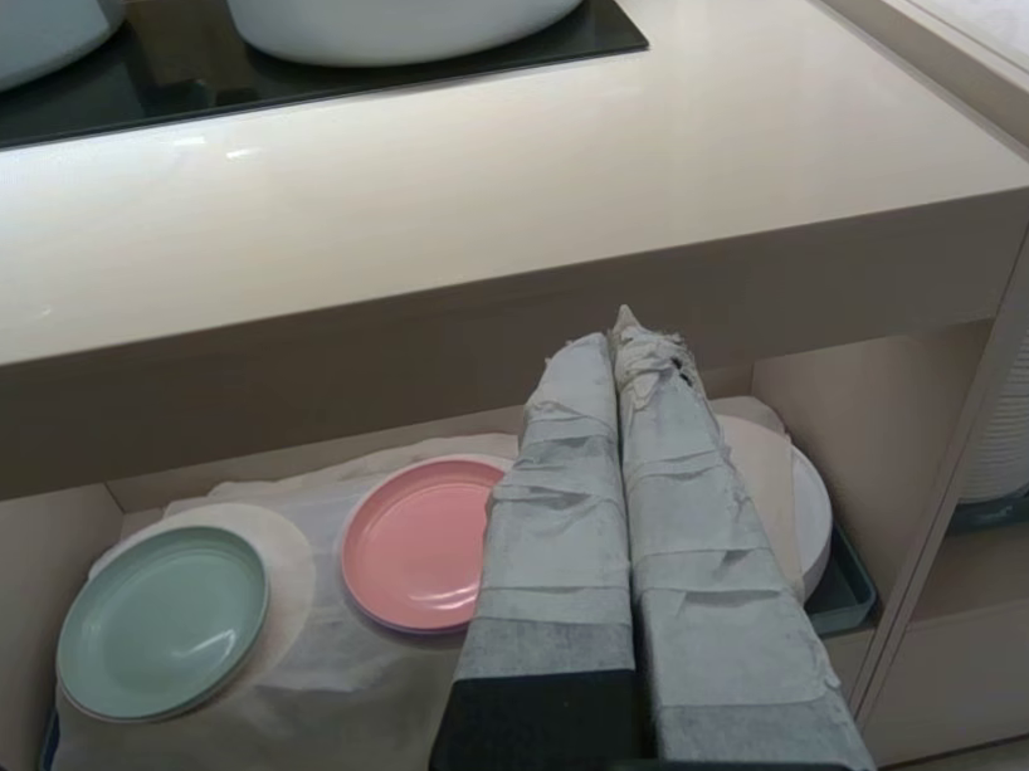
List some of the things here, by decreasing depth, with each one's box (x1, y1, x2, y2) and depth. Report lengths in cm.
- white plate: [791, 448, 833, 596], 80.9 cm
- pink plate: [340, 457, 506, 633], 79.6 cm
- dark gray tray: [805, 519, 877, 638], 78.1 cm
- green plate: [57, 527, 269, 722], 76.2 cm

